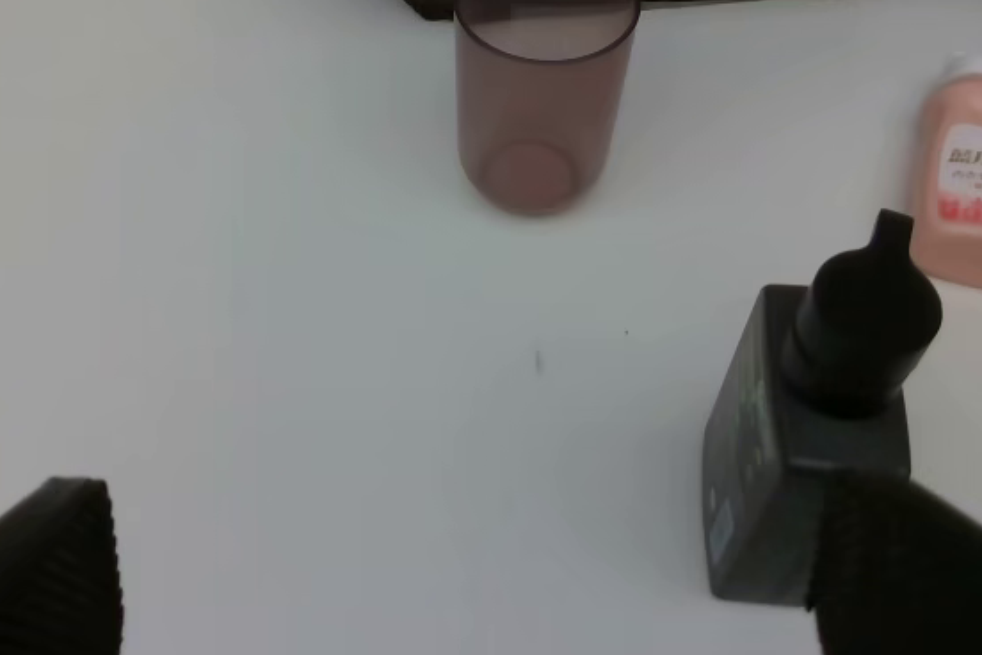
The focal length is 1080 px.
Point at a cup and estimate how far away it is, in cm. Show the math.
Pixel: (545, 75)
Endpoints: (456, 79), (623, 79)
Size in the image = 623 - 456 = 167 px
Real size ≈ 6.1 cm
Depth = focal length · real size / size in the image = 1080 · 6.1 / 167 = 39.4 cm
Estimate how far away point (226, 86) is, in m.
0.493
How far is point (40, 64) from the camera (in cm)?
50.3
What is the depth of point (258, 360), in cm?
39.9
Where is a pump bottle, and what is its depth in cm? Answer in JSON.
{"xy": [808, 460], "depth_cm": 26.4}
